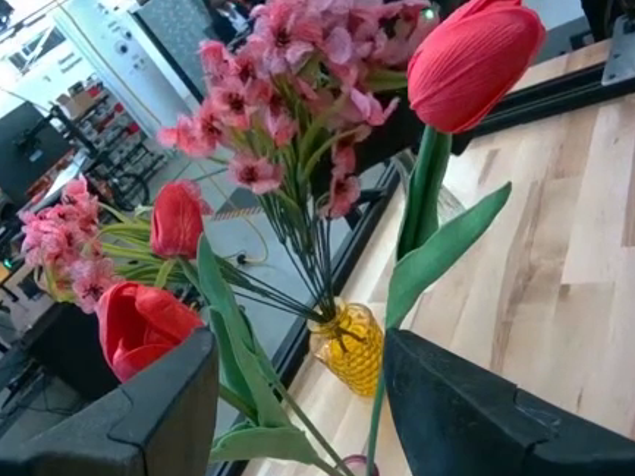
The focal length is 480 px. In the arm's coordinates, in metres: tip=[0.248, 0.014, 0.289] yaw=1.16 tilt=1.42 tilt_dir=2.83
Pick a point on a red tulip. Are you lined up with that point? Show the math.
Red tulip: pixel (471, 60)
Going straight down, the gripper lands: below the picture
Offset right in the picture ≈ 0.073 m
Offset up in the picture ≈ 0.068 m
Picture right, in the arm's axes = (cos(yaw), sin(yaw)) = (cos(1.16), sin(1.16)) = (0.399, 0.917)
Picture up, in the arm's axes = (-sin(yaw), cos(yaw)) = (-0.917, 0.399)
Move = offset right × picture right + offset up × picture up = 0.073 × (0.399, 0.917) + 0.068 × (-0.917, 0.399) = (-0.033, 0.094) m
New position = tip + move = (0.248, 0.014) + (-0.033, 0.094) = (0.215, 0.108) m
Length of the move = √((-0.033)² + 0.094²) = 0.100 m
Lined up (within 0.02 m)? 0.100 ≥ 0.02, so no
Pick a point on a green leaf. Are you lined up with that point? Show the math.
Green leaf: pixel (426, 262)
Going straight down, the gripper lands: below the picture
Offset right in the picture ≈ 0.035 m
Offset up in the picture ≈ 0.077 m
Picture right, in the arm's axes = (cos(yaw), sin(yaw)) = (cos(1.16), sin(1.16)) = (0.399, 0.917)
Picture up, in the arm's axes = (-sin(yaw), cos(yaw)) = (-0.917, 0.399)
Move = offset right × picture right + offset up × picture up = 0.035 × (0.399, 0.917) + 0.077 × (-0.917, 0.399) = (-0.057, 0.063) m
New position = tip + move = (0.248, 0.014) + (-0.057, 0.063) = (0.191, 0.077) m
Length of the move = √((-0.057)² + 0.063²) = 0.085 m
Lined up (within 0.02 m)? 0.085 ≥ 0.02, so no
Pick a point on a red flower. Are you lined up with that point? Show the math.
Red flower: pixel (182, 207)
Going straight down, the gripper lands: below the picture
Offset right in the picture ≈ -0.066 m
Offset up in the picture ≈ 0.167 m
Picture right, in the arm's axes = (cos(yaw), sin(yaw)) = (cos(1.16), sin(1.16)) = (0.399, 0.917)
Picture up, in the arm's axes = (-sin(yaw), cos(yaw)) = (-0.917, 0.399)
Move = offset right × picture right + offset up × picture up = -0.066 × (0.399, 0.917) + 0.167 × (-0.917, 0.399) = (-0.179, 0.006) m
New position = tip + move = (0.248, 0.014) + (-0.179, 0.006) = (0.069, 0.020) m
Length of the move = √((-0.179)² + 0.006²) = 0.179 m
Lined up (within 0.02 m)? 0.179 ≥ 0.02, so no
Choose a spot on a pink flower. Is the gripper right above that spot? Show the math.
Pink flower: pixel (257, 173)
Going straight down, the gripper lands: below the picture
Offset right in the picture ≈ -0.024 m
Offset up in the picture ≈ 0.192 m
Picture right, in the arm's axes = (cos(yaw), sin(yaw)) = (cos(1.16), sin(1.16)) = (0.399, 0.917)
Picture up, in the arm's axes = (-sin(yaw), cos(yaw)) = (-0.917, 0.399)
Move = offset right × picture right + offset up × picture up = -0.024 × (0.399, 0.917) + 0.192 × (-0.917, 0.399) = (-0.186, 0.055) m
New position = tip + move = (0.248, 0.014) + (-0.186, 0.055) = (0.062, 0.069) m
Length of the move = √((-0.186)² + 0.055²) = 0.194 m
Lined up (within 0.02 m)? 0.194 ≥ 0.02, so no
